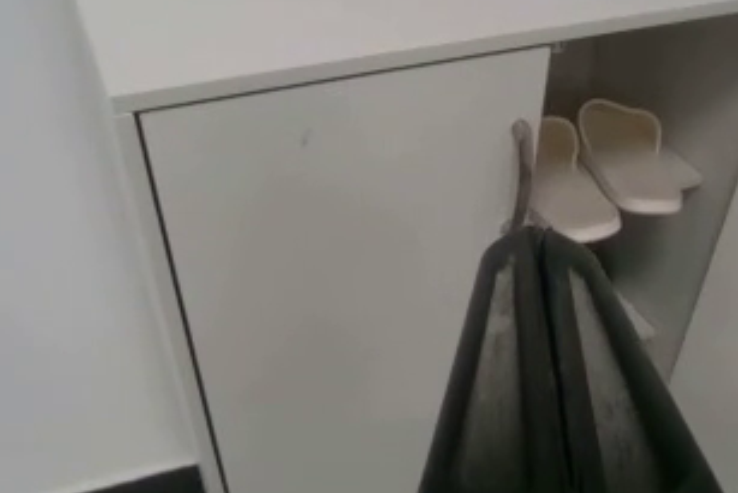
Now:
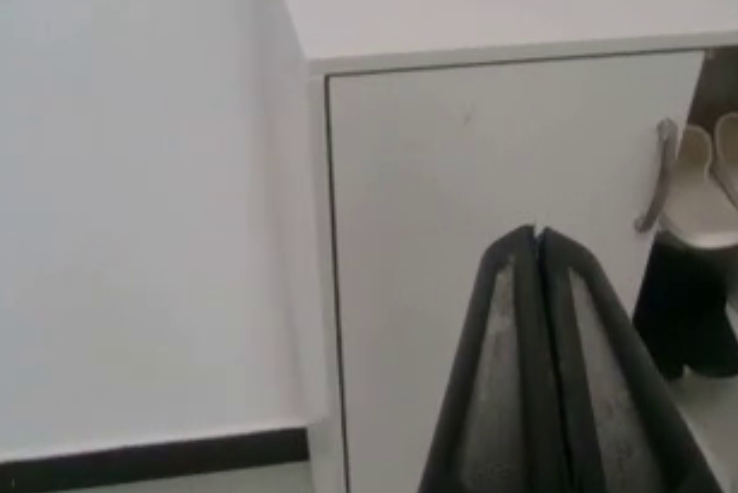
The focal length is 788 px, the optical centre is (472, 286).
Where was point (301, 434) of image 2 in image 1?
[194, 471]
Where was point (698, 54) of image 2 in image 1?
[544, 50]
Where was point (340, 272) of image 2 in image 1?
[187, 319]
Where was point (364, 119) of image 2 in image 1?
[186, 153]
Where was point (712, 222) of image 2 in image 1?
[584, 215]
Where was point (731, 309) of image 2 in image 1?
[618, 293]
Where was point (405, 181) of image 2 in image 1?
[244, 214]
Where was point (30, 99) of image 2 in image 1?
out of view
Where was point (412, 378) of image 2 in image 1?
[288, 416]
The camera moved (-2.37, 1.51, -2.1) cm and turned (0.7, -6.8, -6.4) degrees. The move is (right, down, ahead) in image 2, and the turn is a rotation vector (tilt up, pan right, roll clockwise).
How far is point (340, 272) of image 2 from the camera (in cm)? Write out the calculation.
Same point in image 1: (187, 319)
Lens distortion: small
With the camera's turn undone = (187, 319) rotated by (-0.7, 6.8, 6.4) degrees = (286, 302)
Parallax in x = 286 - 340 = -54 px
Pixels from centre = 286 - 472 = -186 px
Depth = (focal length × move right - pixels from centre × move ahead) / parallax = (788 × (-2.37) - (-186) × (-2.1)) / (-54) = (-1867.56 - 390.6) / (-54) = -2258.16 / (-54) = 41.8 cm
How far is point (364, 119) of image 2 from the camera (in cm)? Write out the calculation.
Same point in image 1: (186, 153)
Lens distortion: small
With the camera's turn undone = (186, 153) rotated by (-0.7, 6.8, 6.4) degrees = (303, 142)
Parallax in x = 303 - 364 = -61 px
Pixels from centre = 303 - 472 = -169 px
Depth = (focal length × move right - pixels from centre × move ahead) / parallax = (788 × (-2.37) - (-169) × (-2.1)) / (-61) = (-1867.56 - 354.9) / (-61) = -2222.46 / (-61) = 36.4 cm
